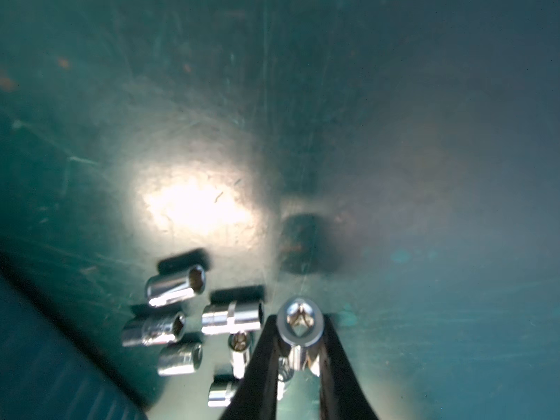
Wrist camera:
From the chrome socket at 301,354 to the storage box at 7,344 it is 4.5 inches.
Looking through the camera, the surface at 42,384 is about 4.2 inches away.
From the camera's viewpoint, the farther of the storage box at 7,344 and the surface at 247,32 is the storage box at 7,344.
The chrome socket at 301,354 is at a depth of 3.3 inches.
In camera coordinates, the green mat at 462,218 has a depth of 3.3 inches.
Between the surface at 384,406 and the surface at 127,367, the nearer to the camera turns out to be the surface at 127,367.
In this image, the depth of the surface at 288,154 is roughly 2.8 inches.
